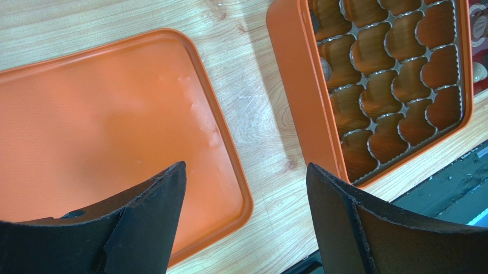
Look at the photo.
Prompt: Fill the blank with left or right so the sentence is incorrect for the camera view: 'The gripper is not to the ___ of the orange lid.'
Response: Right.

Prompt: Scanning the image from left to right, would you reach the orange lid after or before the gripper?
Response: Before.

